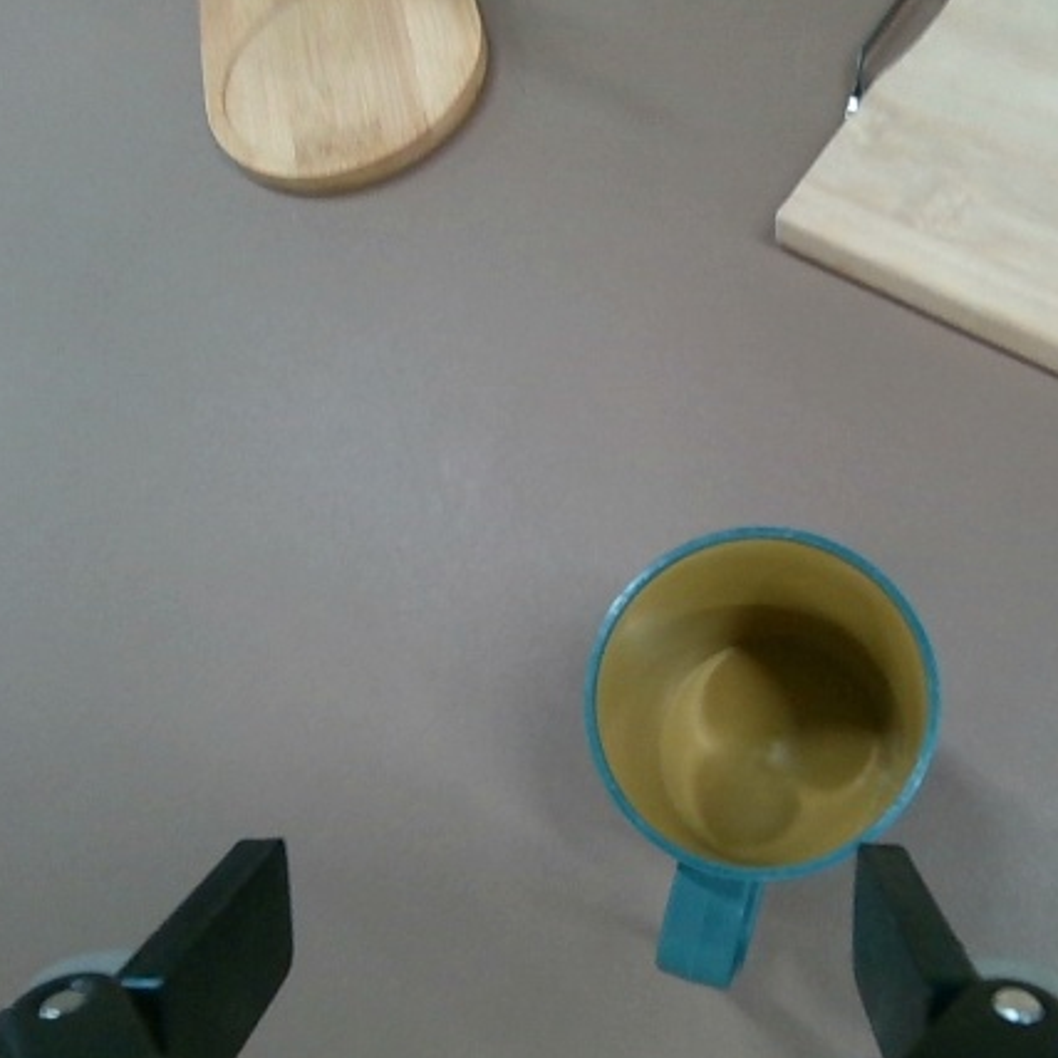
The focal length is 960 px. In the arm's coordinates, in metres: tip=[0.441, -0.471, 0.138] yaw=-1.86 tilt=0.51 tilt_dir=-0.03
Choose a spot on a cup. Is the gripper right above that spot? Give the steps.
Cup: at (764, 675)
Spot straight below the gripper: (673, 917)
Gap right in the picture ≈ 0.033 m
Gap up in the picture ≈ 0.074 m
Picture right, in the arm's axes = (cos(yaw), sin(yaw)) = (cos(-1.86), sin(-1.86)) = (-0.285, -0.958)
Picture up, in the arm's axes = (-sin(yaw), cos(yaw)) = (0.958, -0.285)
Move = gap right × picture right + gap up × picture up = 0.033 × (-0.285, -0.958) + 0.074 × (0.958, -0.285) = (0.061, -0.053) m
Goal = tip + move = (0.441, -0.471) + (0.061, -0.053) = (0.502, -0.524) m
Length of the move = √(0.061² + (-0.053)²) = 0.081 m
Lined up (within 0.02 m)? 0.081 ≥ 0.02, so no
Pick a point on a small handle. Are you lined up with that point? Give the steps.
Small handle: at (709, 920)
Spot straight below the gripper: (673, 917)
Gap right in the picture ≈ 0.019 m
Gap up in the picture ≈ -0.003 m
Picture right, in the arm's axes = (cos(yaw), sin(yaw)) = (cos(-1.86), sin(-1.86)) = (-0.285, -0.958)
Picture up, in the arm's axes = (-sin(yaw), cos(yaw)) = (0.958, -0.285)
Move = gap right × picture right + gap up × picture up = 0.019 × (-0.285, -0.958) + (-0.003) × (0.958, -0.285) = (-0.008, -0.017) m
Goal = tip + move = (0.441, -0.471) + (-0.008, -0.017) = (0.433, -0.488) m
Length of the move = √((-0.008)² + (-0.017)²) = 0.019 m
Lined up (within 0.02 m)? 0.019 < 0.02, so yes
